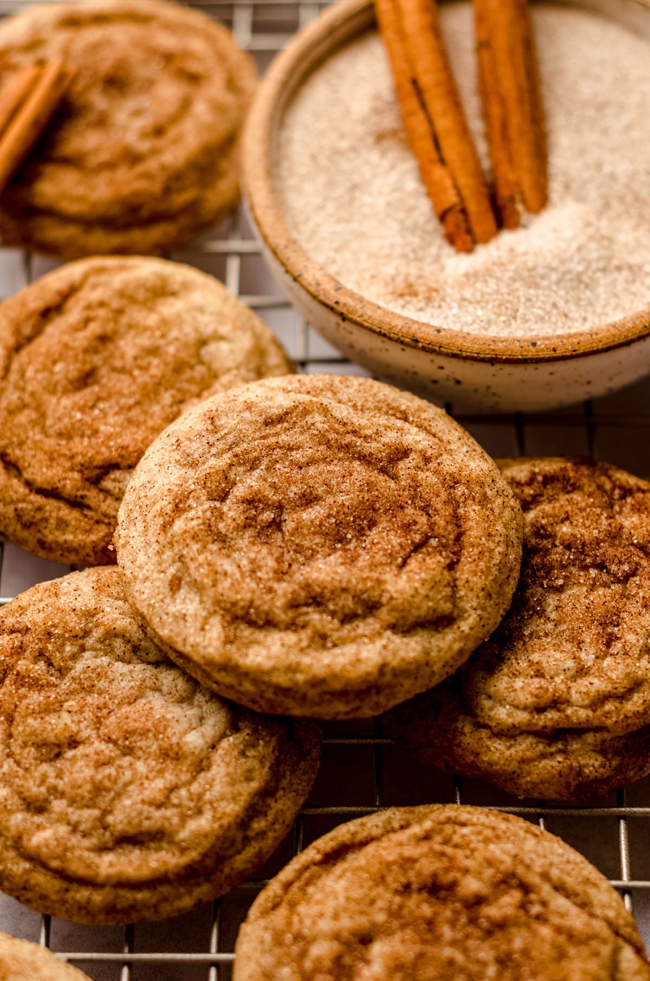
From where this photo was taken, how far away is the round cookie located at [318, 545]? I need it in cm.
26.9 cm
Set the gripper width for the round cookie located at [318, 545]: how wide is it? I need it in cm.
7.9 cm
